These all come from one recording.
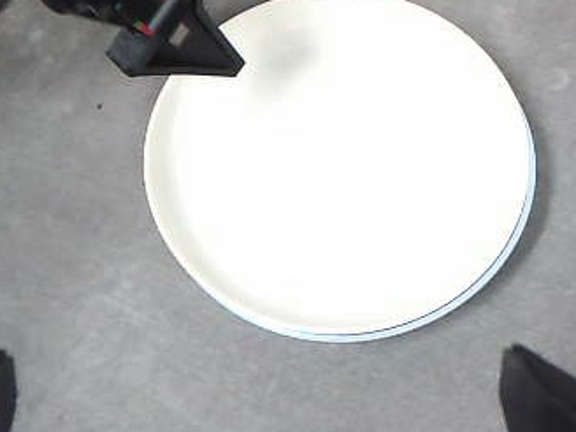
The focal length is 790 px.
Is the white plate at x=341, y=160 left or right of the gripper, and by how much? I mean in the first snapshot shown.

4.7 centimetres right to line up with the white plate at x=341, y=160.

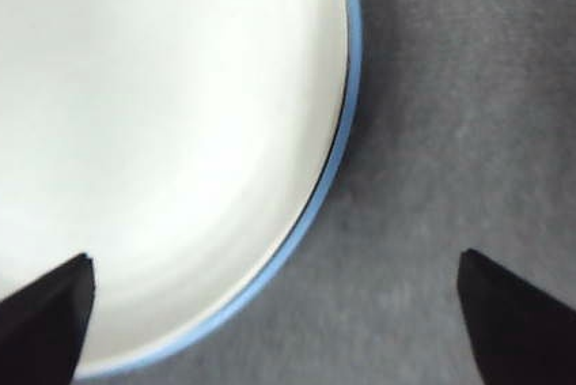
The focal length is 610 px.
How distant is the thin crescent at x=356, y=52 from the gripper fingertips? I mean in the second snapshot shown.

Distance is 8.2 centimetres.

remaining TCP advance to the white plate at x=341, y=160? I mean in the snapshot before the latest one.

Roughly 31.7 centimetres ahead of the tips.

